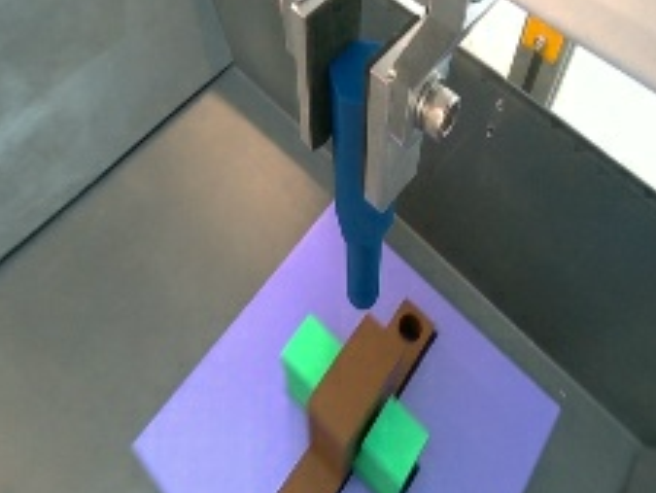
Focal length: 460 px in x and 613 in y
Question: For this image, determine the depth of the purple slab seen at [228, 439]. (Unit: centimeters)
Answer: Estimated at 33.5 cm.

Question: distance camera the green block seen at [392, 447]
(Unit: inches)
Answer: The camera is 11.1 in from the green block seen at [392, 447].

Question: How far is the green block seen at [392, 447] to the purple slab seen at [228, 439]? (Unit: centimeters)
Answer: It comes to 12.6 cm.

